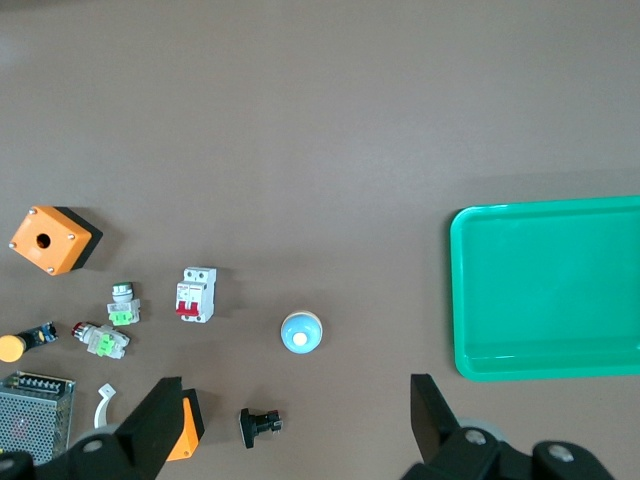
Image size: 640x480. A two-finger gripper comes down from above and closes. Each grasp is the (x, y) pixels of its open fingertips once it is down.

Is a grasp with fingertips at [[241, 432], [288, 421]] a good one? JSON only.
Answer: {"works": true}

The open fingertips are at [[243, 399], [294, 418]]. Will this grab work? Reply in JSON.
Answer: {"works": false, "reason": "slips"}

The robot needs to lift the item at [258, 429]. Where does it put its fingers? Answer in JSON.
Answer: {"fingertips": [[235, 412], [287, 429]]}

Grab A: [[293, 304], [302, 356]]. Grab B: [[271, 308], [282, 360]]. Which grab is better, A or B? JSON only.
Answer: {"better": "A", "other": "slips"}

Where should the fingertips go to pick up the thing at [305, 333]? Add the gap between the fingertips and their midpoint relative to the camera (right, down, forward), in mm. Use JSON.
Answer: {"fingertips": [[276, 322], [327, 336]], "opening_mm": 82, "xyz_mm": [-31, 136, 597]}

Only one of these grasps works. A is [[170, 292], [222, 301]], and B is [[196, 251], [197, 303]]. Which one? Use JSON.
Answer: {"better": "A", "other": "finger_hits_object"}

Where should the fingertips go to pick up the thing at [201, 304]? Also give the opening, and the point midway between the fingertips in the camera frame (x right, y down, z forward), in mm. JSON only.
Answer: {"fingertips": [[169, 289], [222, 299]], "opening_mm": 80, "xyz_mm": [-185, 77, 567]}

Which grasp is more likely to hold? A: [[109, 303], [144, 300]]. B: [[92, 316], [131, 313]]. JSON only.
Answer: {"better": "A", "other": "finger_hits_object"}

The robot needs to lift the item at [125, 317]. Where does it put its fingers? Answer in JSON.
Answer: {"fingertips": [[107, 296], [146, 294]]}

